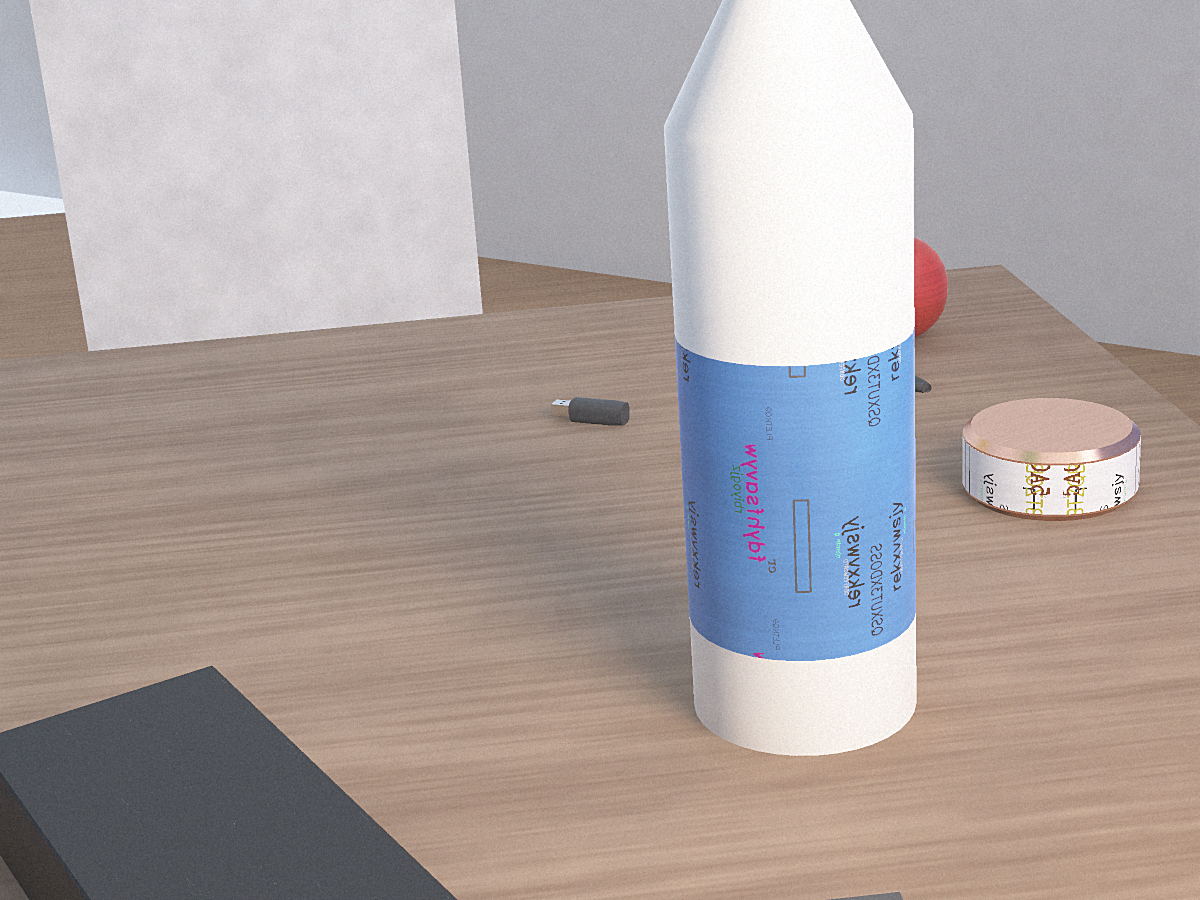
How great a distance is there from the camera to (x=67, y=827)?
0.61m

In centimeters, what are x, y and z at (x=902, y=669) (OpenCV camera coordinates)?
(11.5, 8.4, 71.8)

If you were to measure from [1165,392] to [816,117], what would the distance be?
2.94 metres

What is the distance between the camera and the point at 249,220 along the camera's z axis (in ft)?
7.53

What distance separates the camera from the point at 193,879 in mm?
574

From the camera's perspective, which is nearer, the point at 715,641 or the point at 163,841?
the point at 163,841

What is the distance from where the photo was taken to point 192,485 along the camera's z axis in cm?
101.8

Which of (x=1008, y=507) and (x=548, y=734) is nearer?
(x=548, y=734)

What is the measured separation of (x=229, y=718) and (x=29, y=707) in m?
0.16

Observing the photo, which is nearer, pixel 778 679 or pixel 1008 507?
pixel 778 679

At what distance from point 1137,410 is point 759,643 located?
1.371 feet

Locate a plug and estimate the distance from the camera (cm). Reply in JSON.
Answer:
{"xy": [593, 411], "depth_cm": 106.0}

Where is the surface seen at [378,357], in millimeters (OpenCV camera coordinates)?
(-142, -59, 1210)

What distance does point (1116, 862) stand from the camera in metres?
0.63

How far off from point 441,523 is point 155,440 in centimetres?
23.2

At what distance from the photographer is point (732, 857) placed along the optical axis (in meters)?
0.65

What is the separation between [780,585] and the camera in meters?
0.69

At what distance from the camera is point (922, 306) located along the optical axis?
1.14 m
